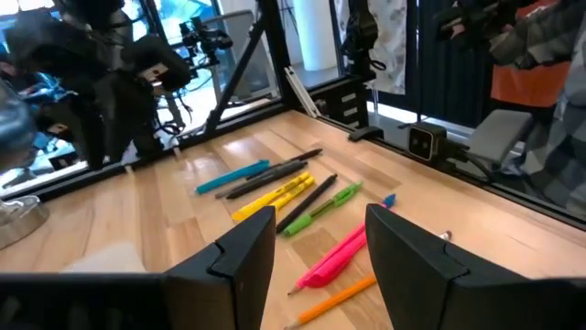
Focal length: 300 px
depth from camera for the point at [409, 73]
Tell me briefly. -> Depth: 2.404 metres.
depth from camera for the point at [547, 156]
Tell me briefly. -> Depth: 0.405 metres.
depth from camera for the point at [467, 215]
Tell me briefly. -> Depth: 0.328 metres.
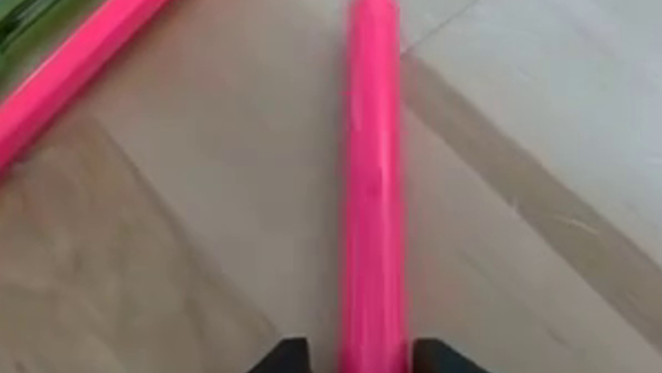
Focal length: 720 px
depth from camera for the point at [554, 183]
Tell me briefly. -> Depth: 0.098 metres.
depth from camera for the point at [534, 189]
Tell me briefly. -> Depth: 0.098 metres.
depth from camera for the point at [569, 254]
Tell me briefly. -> Depth: 0.095 metres.
